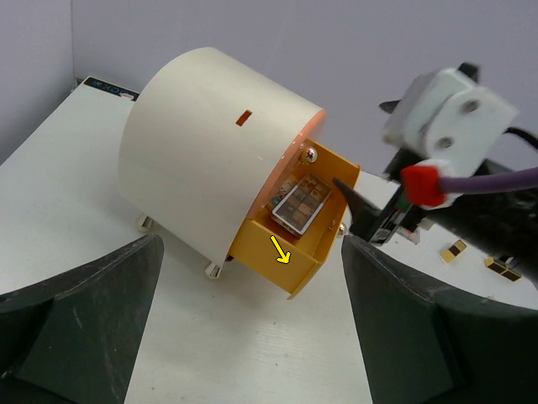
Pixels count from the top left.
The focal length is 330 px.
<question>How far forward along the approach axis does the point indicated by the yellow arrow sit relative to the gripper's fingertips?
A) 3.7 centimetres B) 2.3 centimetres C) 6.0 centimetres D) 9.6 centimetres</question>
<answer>D)</answer>
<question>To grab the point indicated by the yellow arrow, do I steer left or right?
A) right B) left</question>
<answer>A)</answer>
